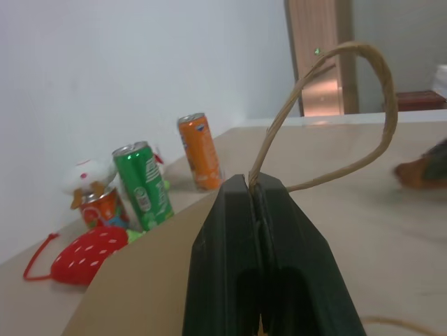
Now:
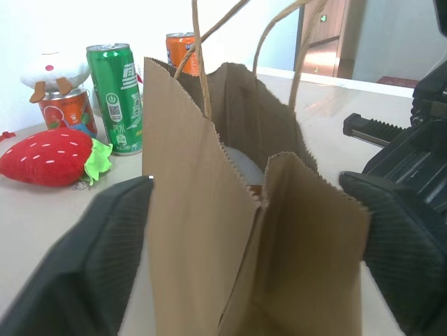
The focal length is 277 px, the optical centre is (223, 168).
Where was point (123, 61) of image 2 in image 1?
[145, 158]
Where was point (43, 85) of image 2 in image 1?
[80, 191]
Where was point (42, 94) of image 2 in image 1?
[80, 199]
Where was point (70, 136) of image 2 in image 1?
[108, 233]
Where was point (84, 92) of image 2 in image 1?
[114, 188]
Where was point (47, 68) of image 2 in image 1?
[81, 176]
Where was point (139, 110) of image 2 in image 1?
[164, 195]
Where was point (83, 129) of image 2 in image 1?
[117, 221]
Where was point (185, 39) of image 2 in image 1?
[194, 122]
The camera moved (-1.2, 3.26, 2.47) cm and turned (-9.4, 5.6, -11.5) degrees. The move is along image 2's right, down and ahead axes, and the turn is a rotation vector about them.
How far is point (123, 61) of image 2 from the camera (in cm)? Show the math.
Match in image 1: (145, 158)
Lens distortion: small
With the camera's turn undone = (145, 158) rotated by (9.4, -5.6, 11.5) degrees = (121, 92)
Shift in y = 92 − 61 = 31 px
Pixels from centre = 92 − 168 = -76 px
Depth = (focal length × move down − pixels from centre × move ahead) ÷ shift = (277 × 3.26 − (-76) × 2.47) ÷ 31 = (903.02 − (-187.72)) ÷ 31 = 1090.74 ÷ 31 = 35.2 cm
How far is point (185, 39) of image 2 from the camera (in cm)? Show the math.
Match in image 1: (194, 122)
Lens distortion: small
With the camera's turn undone = (194, 122) rotated by (9.4, -5.6, 11.5) degrees = (180, 65)
Shift in y = 65 − 39 = 26 px
Pixels from centre = 65 − 168 = -103 px
Depth = (focal length × move down − pixels from centre × move ahead) ÷ shift = (277 × 3.26 − (-103) × 2.47) ÷ 26 = (903.02 − (-254.41)) ÷ 26 = 1157.43 ÷ 26 = 44.5 cm
